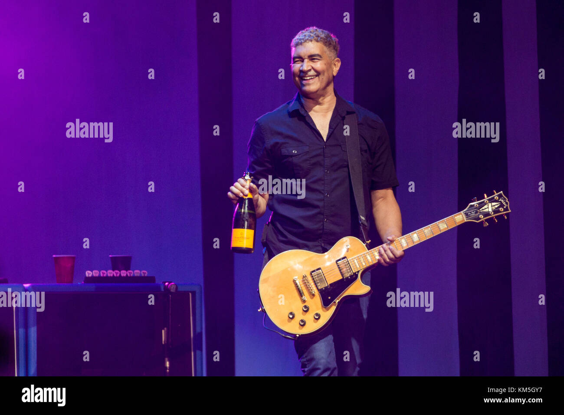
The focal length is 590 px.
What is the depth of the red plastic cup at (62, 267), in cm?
353.9
